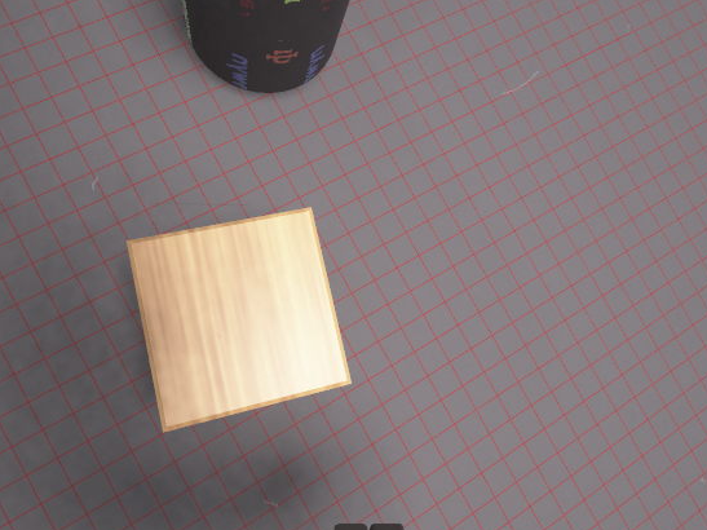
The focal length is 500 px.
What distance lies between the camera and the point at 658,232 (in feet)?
0.835

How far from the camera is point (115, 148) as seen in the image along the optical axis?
0.203 meters

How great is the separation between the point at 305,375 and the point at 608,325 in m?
0.161

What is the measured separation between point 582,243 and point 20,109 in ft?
0.826

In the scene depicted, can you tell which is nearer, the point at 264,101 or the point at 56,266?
the point at 56,266

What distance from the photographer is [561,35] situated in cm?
25.9

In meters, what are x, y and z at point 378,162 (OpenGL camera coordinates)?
(0.011, 0.046, -0.227)

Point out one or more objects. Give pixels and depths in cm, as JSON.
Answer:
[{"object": "block", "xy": [237, 317], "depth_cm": 14.9}]

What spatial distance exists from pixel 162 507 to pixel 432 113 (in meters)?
0.202

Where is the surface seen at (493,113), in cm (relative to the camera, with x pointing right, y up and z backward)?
(6.6, 7.2, -24.4)

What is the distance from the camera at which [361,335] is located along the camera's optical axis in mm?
214

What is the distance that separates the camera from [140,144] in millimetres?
205

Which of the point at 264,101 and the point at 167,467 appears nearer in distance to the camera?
the point at 167,467

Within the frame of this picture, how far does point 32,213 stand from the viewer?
0.192 metres

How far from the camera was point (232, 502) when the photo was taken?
0.194 m

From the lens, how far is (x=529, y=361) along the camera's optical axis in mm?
230

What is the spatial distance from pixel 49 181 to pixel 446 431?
0.630 ft
